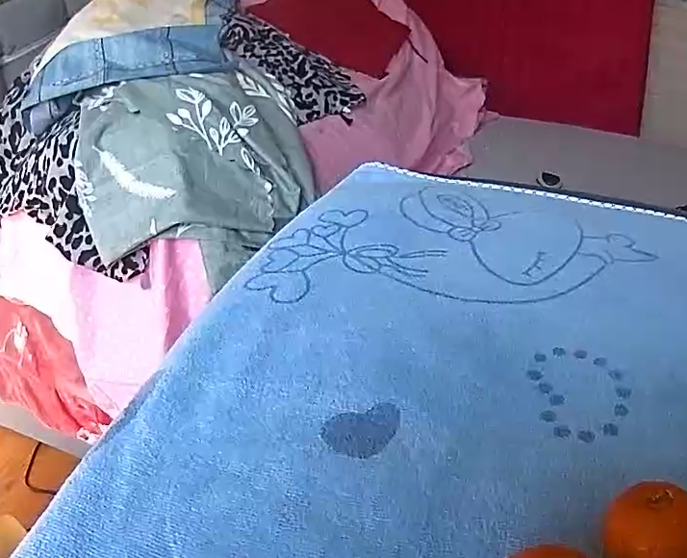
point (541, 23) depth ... 265.4 centimetres
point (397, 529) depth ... 20.0 centimetres
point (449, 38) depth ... 286.9 centimetres
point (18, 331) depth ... 114.9 centimetres
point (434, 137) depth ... 164.6 centimetres
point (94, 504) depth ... 21.6 centimetres
